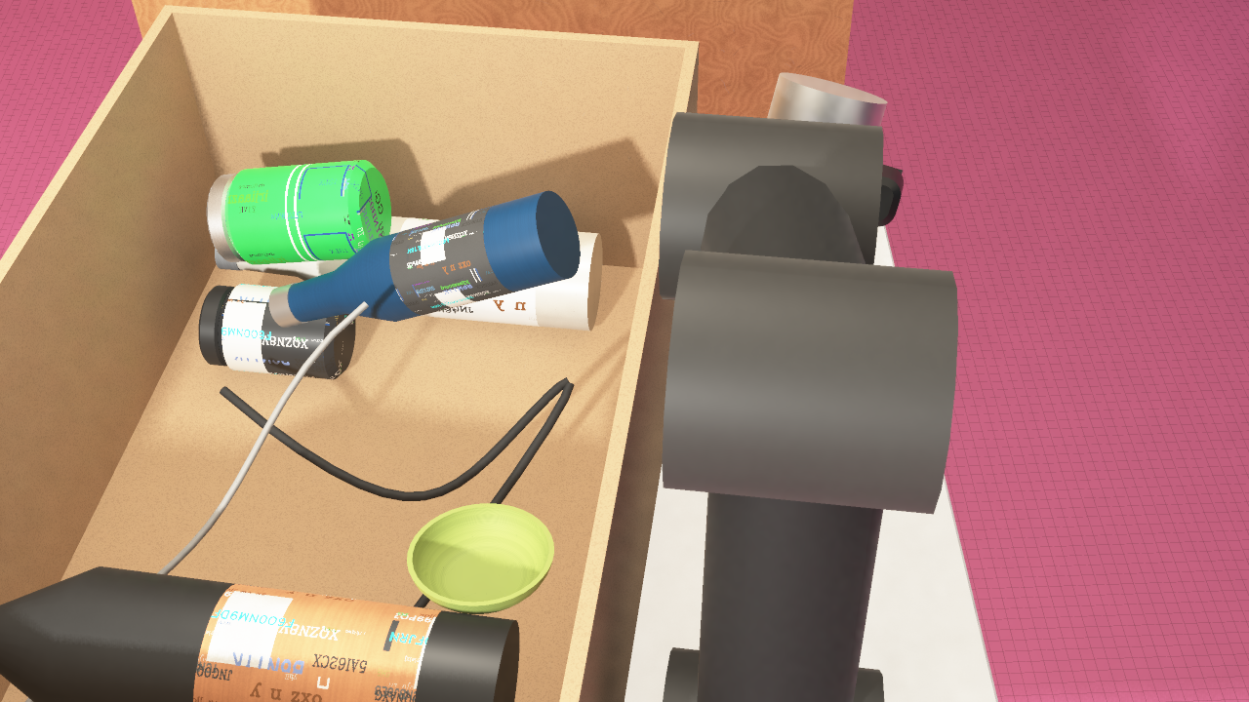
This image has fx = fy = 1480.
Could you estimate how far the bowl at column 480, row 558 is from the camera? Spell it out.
eight hundred forty-seven millimetres
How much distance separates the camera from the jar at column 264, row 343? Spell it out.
one thousand eighty-nine millimetres
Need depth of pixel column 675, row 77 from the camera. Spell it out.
one thousand seventy-four millimetres
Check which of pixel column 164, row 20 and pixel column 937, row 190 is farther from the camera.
pixel column 937, row 190
